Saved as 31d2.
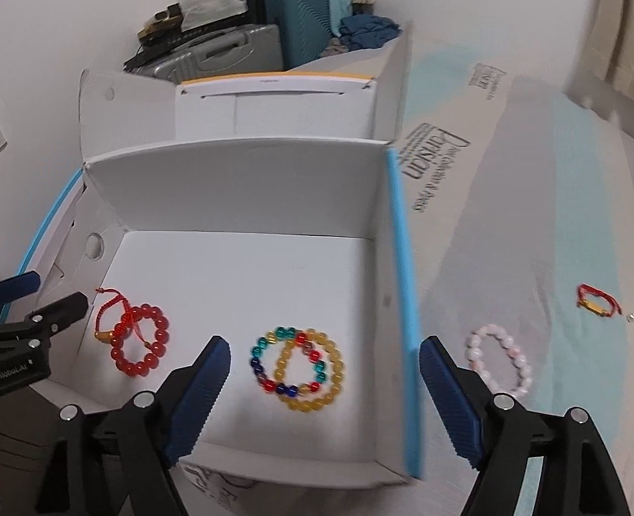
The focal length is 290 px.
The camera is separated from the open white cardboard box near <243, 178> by 26.6cm.
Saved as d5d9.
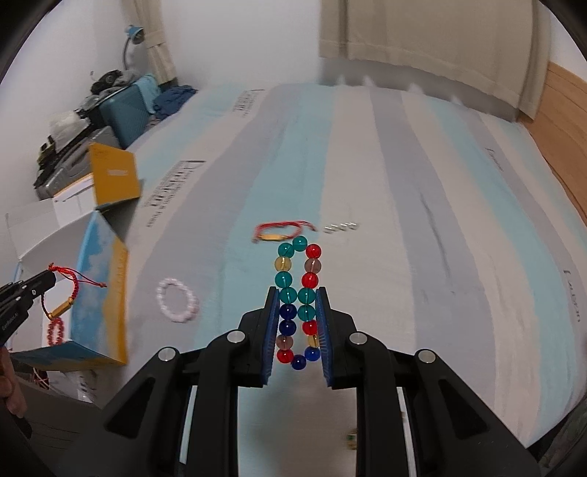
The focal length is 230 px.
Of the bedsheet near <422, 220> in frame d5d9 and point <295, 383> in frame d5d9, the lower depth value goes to point <295, 383> in frame d5d9.
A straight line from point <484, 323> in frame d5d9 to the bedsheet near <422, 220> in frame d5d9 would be 22.2cm long.
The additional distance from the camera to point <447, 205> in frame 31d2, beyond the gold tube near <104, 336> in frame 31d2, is 10.3cm.
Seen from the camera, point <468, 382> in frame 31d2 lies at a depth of 7.7cm.
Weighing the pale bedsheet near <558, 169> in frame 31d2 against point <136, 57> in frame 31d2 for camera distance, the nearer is the pale bedsheet near <558, 169> in frame 31d2.
